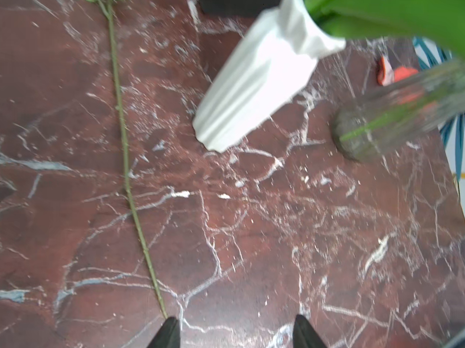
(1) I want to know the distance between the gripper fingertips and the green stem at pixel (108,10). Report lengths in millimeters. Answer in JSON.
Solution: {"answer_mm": 333}
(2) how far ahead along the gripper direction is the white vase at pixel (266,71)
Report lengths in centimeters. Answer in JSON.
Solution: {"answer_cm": 13.6}
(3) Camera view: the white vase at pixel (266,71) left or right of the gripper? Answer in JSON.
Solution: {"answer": "right"}
